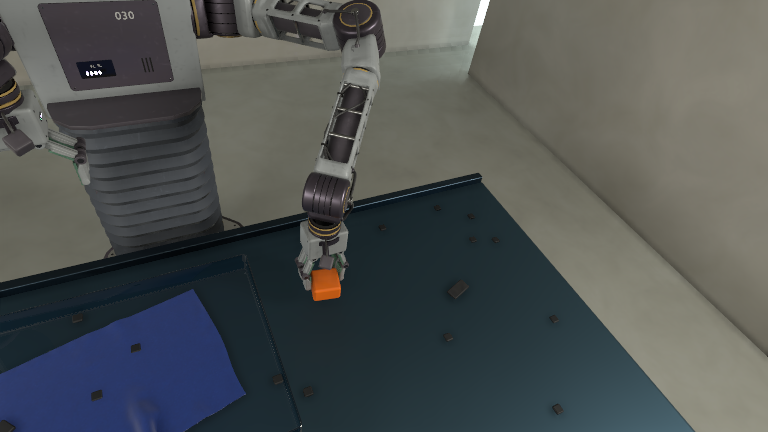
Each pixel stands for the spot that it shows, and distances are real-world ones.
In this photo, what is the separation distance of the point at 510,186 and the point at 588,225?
0.491m

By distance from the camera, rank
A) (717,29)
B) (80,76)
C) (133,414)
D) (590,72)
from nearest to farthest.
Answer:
(133,414), (80,76), (717,29), (590,72)

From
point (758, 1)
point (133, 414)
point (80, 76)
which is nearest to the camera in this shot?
point (133, 414)

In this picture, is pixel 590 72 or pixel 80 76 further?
pixel 590 72

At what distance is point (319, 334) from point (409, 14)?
3.198m

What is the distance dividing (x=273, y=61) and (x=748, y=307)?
10.622 feet

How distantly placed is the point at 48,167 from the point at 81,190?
0.263 m

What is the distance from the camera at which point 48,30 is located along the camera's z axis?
88.6cm

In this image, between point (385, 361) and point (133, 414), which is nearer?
point (133, 414)

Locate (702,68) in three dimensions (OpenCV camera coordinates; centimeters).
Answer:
(148.1, -68.6, 207.1)

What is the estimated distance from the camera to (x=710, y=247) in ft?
7.284

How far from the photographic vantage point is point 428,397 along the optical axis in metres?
0.881

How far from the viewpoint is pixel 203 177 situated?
120.3 cm

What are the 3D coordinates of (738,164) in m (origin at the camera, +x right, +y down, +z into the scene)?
(1.614, -0.234, 2.027)

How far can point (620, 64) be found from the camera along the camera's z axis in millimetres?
2429

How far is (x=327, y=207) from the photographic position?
77.4 centimetres

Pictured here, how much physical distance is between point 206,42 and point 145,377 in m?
2.737

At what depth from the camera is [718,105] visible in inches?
80.54

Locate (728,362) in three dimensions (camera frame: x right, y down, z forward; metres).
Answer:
(1.583, 0.673, 2.046)

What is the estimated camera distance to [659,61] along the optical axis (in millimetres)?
2239

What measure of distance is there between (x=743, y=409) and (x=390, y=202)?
6.088 feet

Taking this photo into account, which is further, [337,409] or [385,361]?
[385,361]

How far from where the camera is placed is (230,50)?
3116 millimetres
